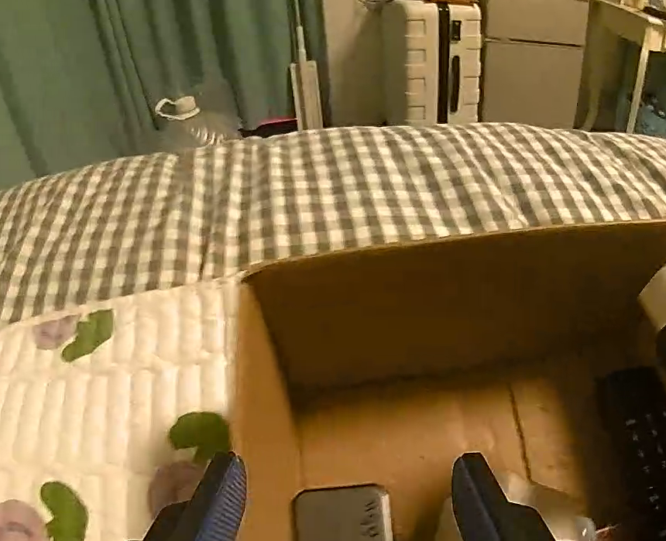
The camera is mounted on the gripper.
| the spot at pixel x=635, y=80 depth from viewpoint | 1472 millimeters |
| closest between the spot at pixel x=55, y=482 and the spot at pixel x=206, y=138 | The spot at pixel x=55, y=482 |
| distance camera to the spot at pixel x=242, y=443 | 131 millimeters |
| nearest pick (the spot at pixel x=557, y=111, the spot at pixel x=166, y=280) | The spot at pixel x=166, y=280 |
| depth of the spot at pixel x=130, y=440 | 230 millimeters |
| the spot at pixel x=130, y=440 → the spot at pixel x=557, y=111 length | 1834 millimeters |
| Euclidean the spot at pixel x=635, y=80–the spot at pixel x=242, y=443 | 1965 millimeters |
